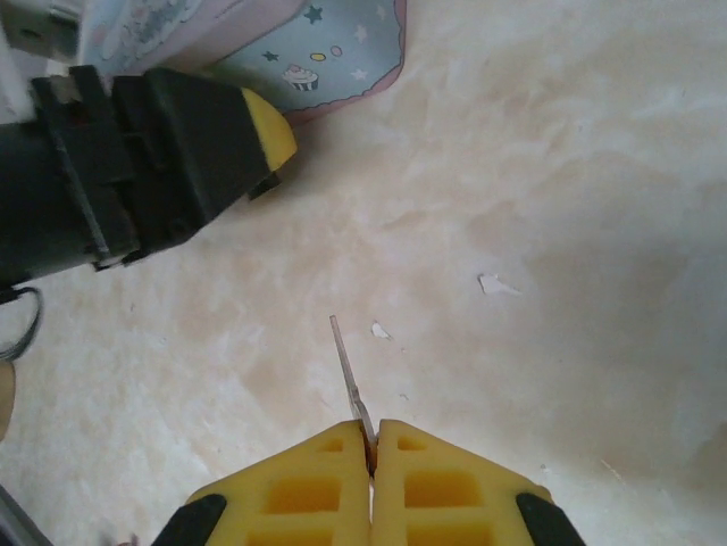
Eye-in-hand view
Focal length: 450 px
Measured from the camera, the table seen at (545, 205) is 6 inches away.
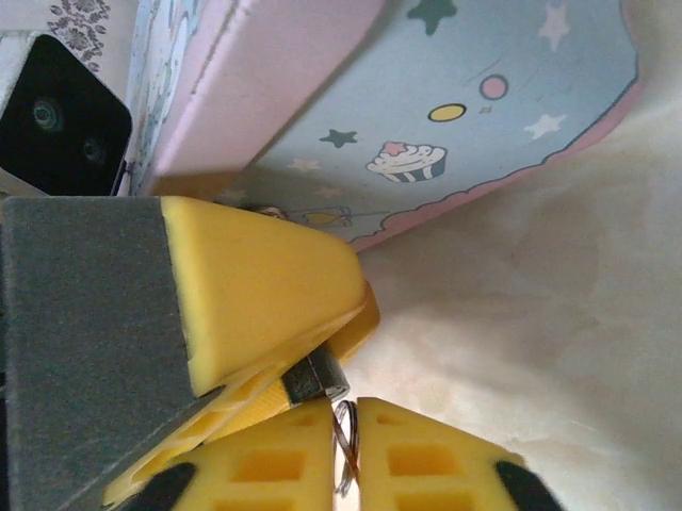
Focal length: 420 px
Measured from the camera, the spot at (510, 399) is 4 inches away.
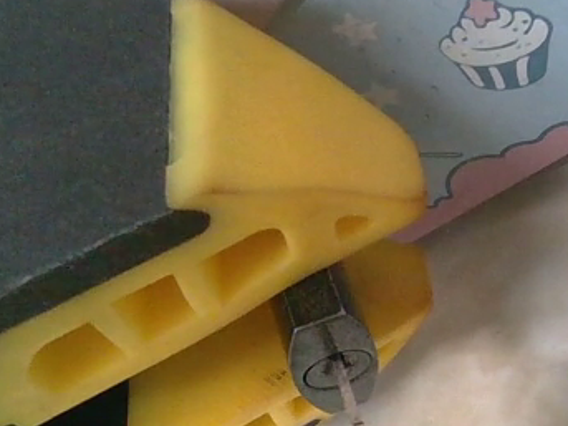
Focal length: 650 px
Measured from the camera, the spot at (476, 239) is 6 inches away.
